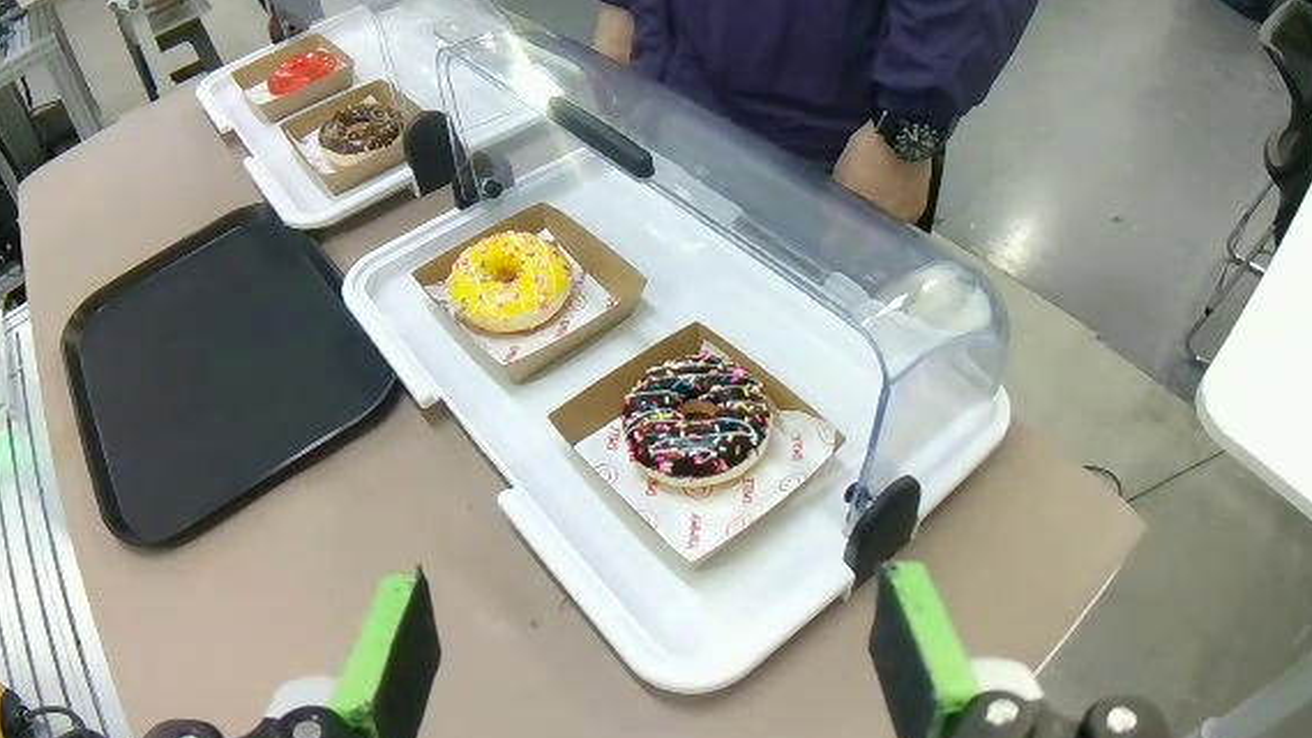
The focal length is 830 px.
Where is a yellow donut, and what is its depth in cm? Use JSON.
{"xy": [510, 277], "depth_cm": 63.6}
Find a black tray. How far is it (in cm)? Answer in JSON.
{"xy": [222, 363], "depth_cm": 64.3}
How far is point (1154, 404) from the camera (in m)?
1.43
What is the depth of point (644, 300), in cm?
63.6
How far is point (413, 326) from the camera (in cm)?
63.5
